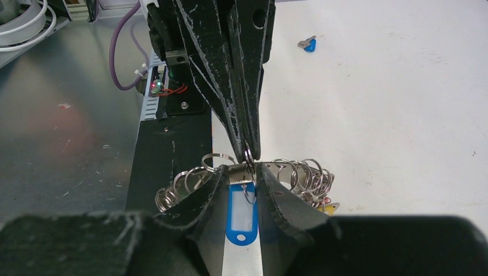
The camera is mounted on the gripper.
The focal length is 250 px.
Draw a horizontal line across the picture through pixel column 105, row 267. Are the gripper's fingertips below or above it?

In the picture, the gripper's fingertips are above pixel column 105, row 267.

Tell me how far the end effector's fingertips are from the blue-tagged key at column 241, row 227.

The distance from the fingertips to the blue-tagged key at column 241, row 227 is 41 mm.

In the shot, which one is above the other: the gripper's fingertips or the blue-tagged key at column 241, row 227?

The gripper's fingertips appear above the blue-tagged key at column 241, row 227 in the shot.

